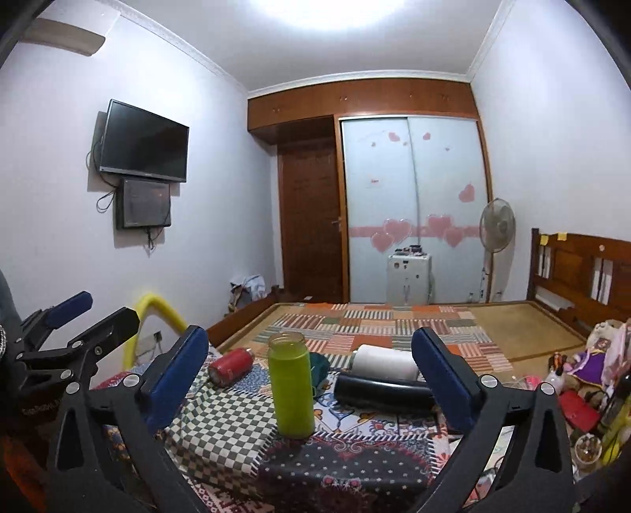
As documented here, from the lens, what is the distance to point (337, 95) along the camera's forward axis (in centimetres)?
208.4

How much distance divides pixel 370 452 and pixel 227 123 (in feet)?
8.402

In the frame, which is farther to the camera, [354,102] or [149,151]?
[354,102]

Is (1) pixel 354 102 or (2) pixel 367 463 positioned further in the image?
(1) pixel 354 102

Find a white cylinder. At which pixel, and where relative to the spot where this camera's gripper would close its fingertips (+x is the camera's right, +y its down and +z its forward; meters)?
[384,361], offset (0.145, 0.156, 0.297)

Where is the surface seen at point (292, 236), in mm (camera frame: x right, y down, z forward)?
(-200, -328, 3115)

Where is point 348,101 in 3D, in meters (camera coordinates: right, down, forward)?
(0.409, -1.623, 2.066)

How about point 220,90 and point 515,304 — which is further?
point 220,90

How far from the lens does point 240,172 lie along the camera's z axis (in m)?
2.335

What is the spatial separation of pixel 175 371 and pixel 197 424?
0.380 meters

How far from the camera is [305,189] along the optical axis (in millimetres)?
2976

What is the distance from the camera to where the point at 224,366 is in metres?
0.472

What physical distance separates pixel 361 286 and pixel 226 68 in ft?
8.445

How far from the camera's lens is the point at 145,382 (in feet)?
0.225

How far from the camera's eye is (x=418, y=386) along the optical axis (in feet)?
1.123

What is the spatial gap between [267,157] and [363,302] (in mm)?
2137

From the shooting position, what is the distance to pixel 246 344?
1070 mm

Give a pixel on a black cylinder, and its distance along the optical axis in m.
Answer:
(384, 392), 0.358 m

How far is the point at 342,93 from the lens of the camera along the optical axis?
2.065 metres
